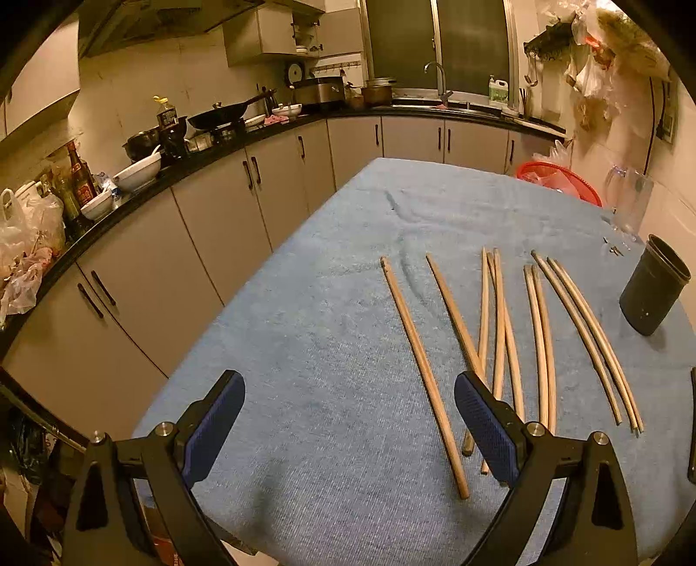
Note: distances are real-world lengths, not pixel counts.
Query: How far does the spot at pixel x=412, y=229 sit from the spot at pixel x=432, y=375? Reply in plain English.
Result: The estimated distance from the spot at pixel x=412, y=229 to the spot at pixel x=432, y=375 is 21.3 cm.
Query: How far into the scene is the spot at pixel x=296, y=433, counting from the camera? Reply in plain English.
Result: From the lens, the spot at pixel x=296, y=433 is about 16.1 cm away.
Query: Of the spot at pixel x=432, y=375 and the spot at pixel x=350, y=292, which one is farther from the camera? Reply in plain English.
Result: In this photo, of the spot at pixel x=350, y=292 and the spot at pixel x=432, y=375, the more distant one is the spot at pixel x=350, y=292.
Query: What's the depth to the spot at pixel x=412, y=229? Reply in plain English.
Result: In camera coordinates, the spot at pixel x=412, y=229 has a depth of 33.3 cm.
